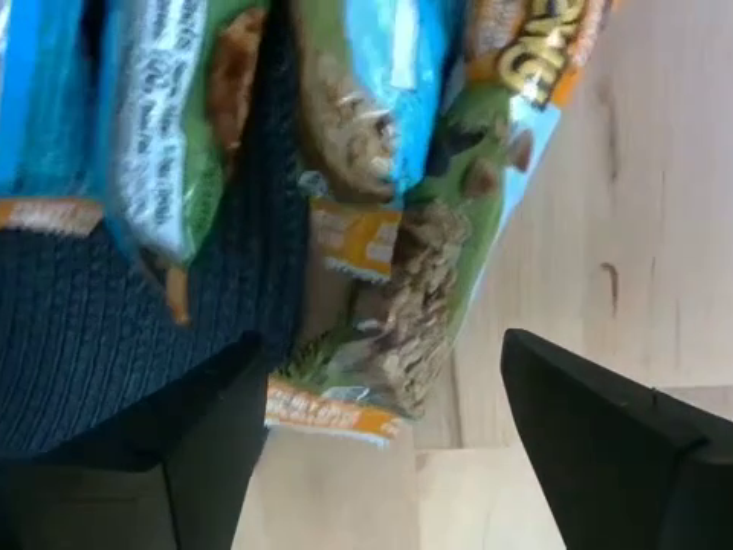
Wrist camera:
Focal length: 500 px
Prompt: As seen in the photo, which lies farther from the camera: pixel 574,462 or pixel 93,339?
Response: Probably pixel 93,339.

Prompt: Report the depth value at pixel 721,42.
Response: 10.7 cm from the camera.

Prompt: camera to pixel 384,87 distance pls
Response: Estimated at 8.6 cm.

Prompt: which one closer to camera, pixel 538,471 or pixel 405,486?
Response: Pixel 538,471, it seems.

